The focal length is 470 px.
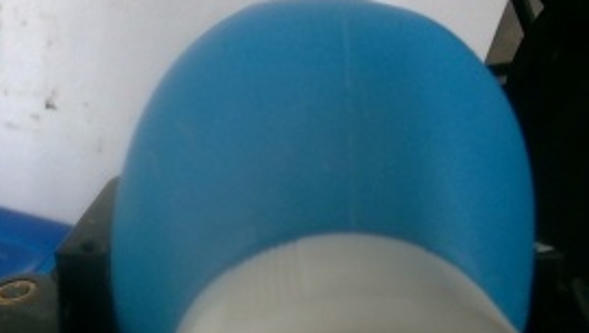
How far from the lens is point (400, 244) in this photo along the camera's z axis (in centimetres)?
7.3

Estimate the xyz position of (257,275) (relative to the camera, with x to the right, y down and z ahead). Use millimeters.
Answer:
(-5, 16, 68)

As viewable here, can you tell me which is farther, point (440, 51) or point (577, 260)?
point (577, 260)

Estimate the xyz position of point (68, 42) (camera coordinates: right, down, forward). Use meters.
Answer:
(-0.140, -0.077, 0.282)

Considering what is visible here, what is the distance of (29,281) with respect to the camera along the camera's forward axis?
0.268ft

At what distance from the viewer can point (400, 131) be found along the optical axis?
0.08 m

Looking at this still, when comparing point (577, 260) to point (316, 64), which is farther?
point (577, 260)

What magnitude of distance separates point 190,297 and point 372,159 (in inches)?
1.51

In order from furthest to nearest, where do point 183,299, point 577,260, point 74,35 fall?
point 577,260, point 74,35, point 183,299

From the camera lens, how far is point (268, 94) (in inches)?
3.29

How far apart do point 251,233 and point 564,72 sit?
47.3cm

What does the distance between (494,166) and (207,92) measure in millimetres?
52

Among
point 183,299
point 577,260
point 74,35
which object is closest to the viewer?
point 183,299

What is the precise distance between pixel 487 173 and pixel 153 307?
0.06 meters

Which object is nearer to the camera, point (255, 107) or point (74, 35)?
point (255, 107)

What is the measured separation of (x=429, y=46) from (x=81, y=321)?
0.09 metres

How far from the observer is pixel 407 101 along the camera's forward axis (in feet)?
0.28

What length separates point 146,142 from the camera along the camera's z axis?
8.7 centimetres

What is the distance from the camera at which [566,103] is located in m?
0.45

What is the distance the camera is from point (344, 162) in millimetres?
80

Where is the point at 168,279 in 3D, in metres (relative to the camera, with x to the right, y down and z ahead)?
(-0.022, 0.020, 0.079)

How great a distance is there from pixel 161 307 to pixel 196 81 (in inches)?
1.63

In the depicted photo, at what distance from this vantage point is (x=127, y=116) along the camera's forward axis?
0.978ft
